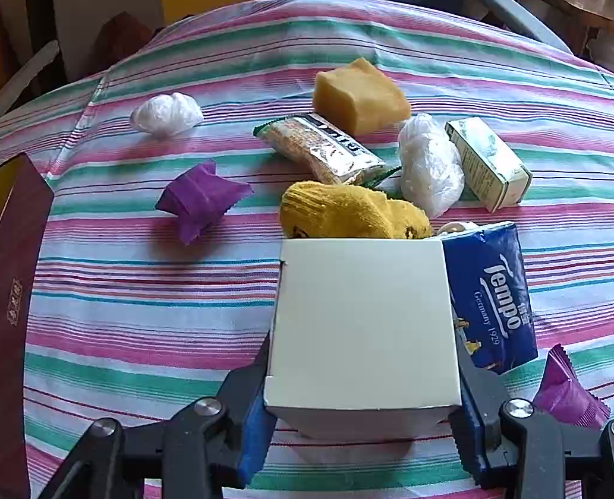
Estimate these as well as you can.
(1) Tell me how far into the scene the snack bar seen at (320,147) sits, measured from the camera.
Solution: About 24.7 cm
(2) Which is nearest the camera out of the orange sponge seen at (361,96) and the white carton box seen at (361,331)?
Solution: The white carton box
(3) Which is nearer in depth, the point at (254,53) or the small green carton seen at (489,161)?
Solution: The small green carton seen at (489,161)
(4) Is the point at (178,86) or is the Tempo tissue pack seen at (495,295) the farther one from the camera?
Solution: The point at (178,86)
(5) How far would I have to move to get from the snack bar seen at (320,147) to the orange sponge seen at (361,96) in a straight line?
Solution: About 6.7 cm
